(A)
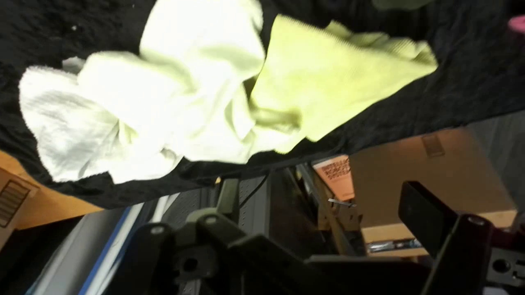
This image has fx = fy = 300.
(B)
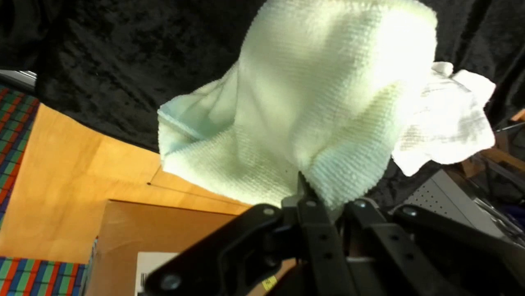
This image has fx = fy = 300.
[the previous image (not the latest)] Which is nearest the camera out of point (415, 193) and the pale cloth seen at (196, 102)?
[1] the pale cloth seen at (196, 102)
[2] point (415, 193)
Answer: [2]
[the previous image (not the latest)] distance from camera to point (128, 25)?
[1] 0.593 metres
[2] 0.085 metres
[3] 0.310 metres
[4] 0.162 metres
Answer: [3]
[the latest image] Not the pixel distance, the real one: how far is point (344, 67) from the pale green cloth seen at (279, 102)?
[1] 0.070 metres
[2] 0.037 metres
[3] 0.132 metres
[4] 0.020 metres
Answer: [2]
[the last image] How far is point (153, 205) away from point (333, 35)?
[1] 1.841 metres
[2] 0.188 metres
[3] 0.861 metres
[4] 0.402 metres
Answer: [4]
